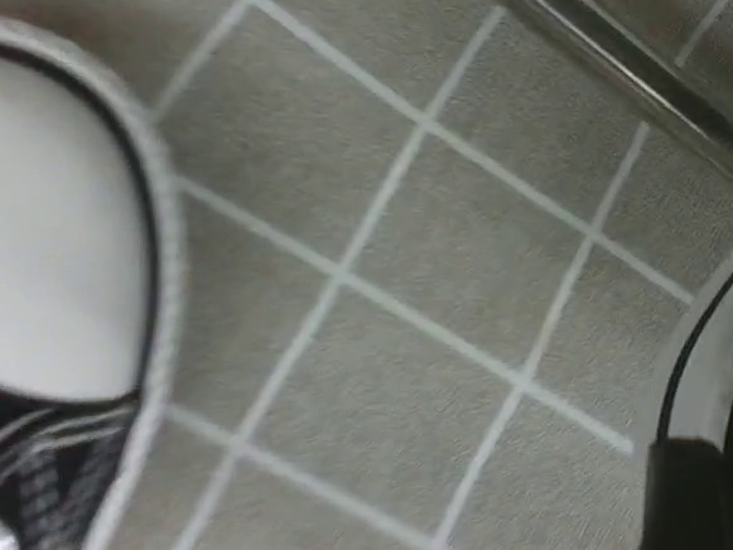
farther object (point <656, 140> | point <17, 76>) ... Point <656, 140>
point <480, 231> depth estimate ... 0.254 meters
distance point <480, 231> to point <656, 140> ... 0.054 meters
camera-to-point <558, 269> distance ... 0.260 meters
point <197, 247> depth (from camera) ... 0.235 meters
